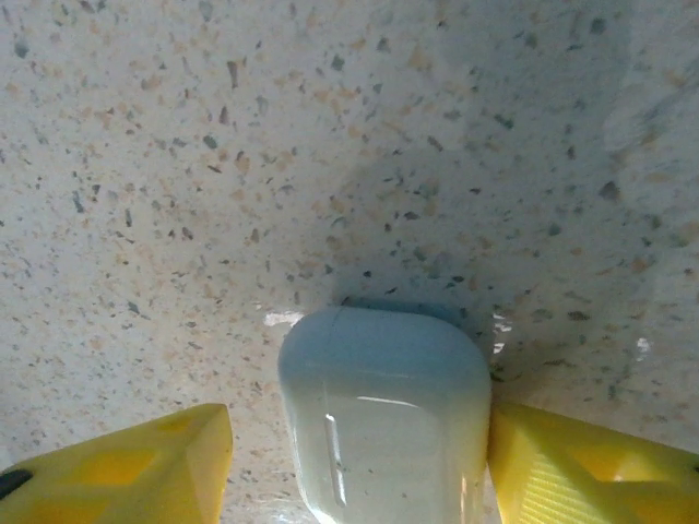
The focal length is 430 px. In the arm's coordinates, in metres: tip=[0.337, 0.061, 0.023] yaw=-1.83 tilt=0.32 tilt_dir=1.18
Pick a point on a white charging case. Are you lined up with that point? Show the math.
White charging case: at (381, 420)
Spot straight below the gripper: (357, 425)
Gap right in the image ~ 0.007 m
Gap up in the image ~ 0.006 m
Image right, in the arm's axes = (cos(yaw), sin(yaw)) = (cos(-1.83), sin(-1.83)) = (-0.256, -0.967)
Image up, in the arm's axes = (-sin(yaw), cos(yaw)) = (0.967, -0.256)
Move = gap right * image right + gap up * image up = 0.007 * (-0.256, -0.967) + 0.006 * (0.967, -0.256) = (0.004, -0.008) m
New position = tip + move = (0.337, 0.061) + (0.004, -0.008) = (0.341, 0.053) m
Distance to move = sqrt(0.004**2 + (-0.008)**2) = 0.009 m
Lined up (within 0.02 m)? 0.009 < 0.02, so yes
